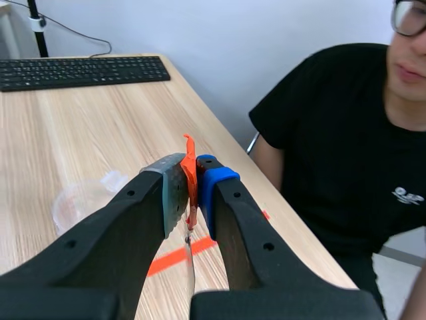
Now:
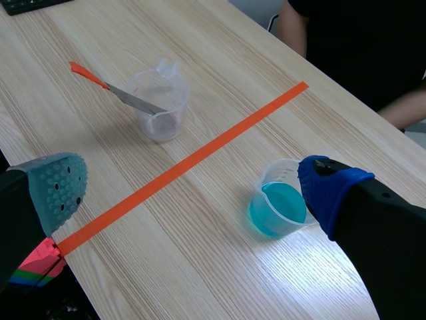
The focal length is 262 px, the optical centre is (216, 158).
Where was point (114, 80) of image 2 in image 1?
[68, 174]
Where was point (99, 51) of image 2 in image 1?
[68, 141]
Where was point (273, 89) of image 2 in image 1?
hidden
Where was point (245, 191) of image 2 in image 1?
out of view
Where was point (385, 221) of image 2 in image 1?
on the gripper
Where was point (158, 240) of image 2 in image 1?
out of view
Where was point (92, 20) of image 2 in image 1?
[76, 109]
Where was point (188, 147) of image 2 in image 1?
hidden
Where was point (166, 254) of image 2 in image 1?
out of view
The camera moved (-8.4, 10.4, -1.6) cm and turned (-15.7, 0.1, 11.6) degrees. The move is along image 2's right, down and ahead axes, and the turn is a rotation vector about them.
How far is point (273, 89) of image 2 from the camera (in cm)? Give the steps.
Same point in image 1: hidden, so can't triangulate
Depth ~ 54.0 cm
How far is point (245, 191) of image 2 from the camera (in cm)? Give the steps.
Same point in image 1: out of view, so can't triangulate
Depth ~ 42.0 cm
